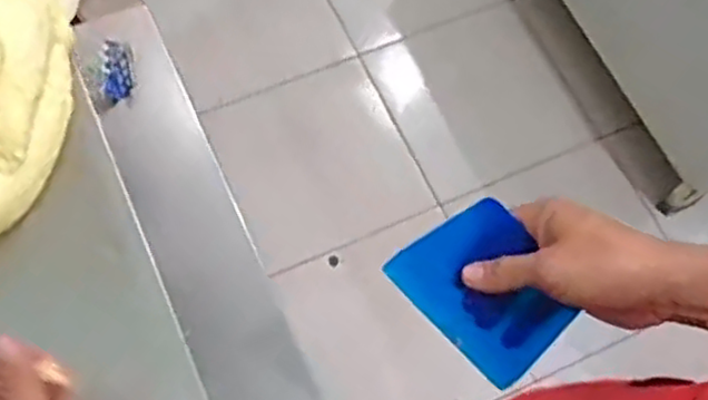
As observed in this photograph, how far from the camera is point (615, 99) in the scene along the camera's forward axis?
1.699 metres

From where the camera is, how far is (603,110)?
1697 mm

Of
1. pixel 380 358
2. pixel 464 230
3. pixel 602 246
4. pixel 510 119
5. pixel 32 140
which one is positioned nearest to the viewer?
pixel 602 246

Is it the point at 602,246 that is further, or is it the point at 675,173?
the point at 675,173

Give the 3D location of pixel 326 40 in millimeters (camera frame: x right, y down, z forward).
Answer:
(-64, -372, 1789)

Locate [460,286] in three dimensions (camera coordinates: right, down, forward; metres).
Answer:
(0.078, 0.064, 0.564)

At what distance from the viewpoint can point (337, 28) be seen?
1.795 metres

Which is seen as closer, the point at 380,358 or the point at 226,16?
the point at 380,358

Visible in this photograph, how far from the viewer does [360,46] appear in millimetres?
1791

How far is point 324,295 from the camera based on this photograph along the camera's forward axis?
1489mm

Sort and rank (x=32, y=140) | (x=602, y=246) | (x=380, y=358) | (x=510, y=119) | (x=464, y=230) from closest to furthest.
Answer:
1. (x=602, y=246)
2. (x=464, y=230)
3. (x=32, y=140)
4. (x=380, y=358)
5. (x=510, y=119)

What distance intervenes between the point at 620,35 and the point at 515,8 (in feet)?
1.103

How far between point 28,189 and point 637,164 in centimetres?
134.8

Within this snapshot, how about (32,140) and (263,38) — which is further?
(263,38)

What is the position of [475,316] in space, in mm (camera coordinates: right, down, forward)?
(91, 87, 570)

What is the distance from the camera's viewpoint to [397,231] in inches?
61.70

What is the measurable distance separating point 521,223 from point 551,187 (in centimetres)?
118.7

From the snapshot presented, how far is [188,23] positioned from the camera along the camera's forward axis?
1740mm

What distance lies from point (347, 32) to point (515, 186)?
528mm

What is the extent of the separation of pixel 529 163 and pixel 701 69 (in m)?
0.415

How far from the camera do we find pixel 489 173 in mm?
1702

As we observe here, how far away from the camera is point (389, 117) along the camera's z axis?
5.337 ft

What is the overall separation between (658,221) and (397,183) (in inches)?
21.97
